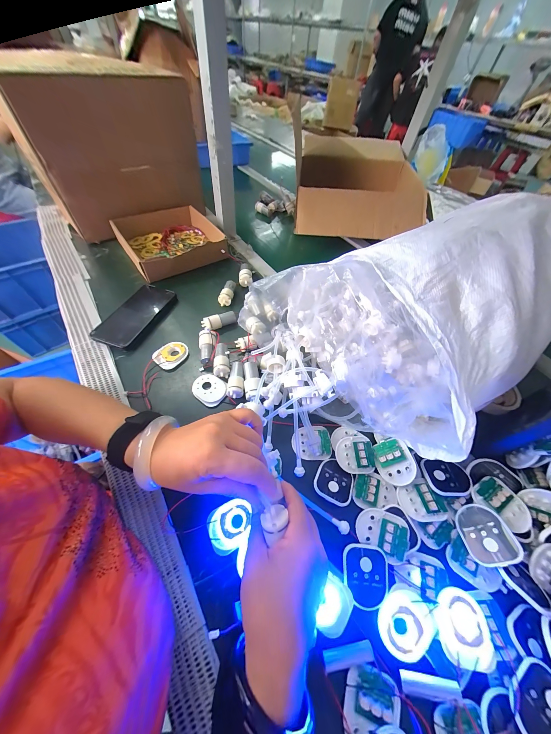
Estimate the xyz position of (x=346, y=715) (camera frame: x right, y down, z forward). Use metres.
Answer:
(0.064, 0.317, 0.211)

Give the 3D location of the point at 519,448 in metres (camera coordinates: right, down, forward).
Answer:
(0.329, 0.111, 0.313)

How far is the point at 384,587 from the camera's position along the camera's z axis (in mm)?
258

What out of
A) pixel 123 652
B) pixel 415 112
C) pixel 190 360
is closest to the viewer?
pixel 123 652

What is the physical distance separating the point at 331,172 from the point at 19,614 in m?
1.20

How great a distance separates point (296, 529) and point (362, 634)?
15.4cm

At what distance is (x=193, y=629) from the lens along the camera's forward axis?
23.8 cm

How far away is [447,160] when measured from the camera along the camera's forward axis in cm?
167.7

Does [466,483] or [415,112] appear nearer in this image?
[466,483]

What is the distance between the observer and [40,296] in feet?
3.48

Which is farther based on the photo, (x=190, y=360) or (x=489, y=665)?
(x=190, y=360)

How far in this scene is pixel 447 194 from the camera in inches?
41.53

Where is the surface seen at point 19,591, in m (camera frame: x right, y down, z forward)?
(-0.180, 0.158, 0.164)

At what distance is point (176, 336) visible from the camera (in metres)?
0.44

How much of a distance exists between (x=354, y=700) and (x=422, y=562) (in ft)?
0.46

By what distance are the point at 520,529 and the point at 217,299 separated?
572 millimetres

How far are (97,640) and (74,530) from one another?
0.285ft

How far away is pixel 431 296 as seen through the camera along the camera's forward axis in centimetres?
28.7

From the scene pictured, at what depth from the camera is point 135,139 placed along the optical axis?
0.55 m

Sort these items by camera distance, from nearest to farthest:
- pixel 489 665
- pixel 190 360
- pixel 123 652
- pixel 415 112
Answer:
pixel 123 652
pixel 489 665
pixel 190 360
pixel 415 112

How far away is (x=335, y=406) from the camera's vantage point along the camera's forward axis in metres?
0.38

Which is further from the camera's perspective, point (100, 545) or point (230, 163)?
point (230, 163)

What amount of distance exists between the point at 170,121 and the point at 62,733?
31.35 inches
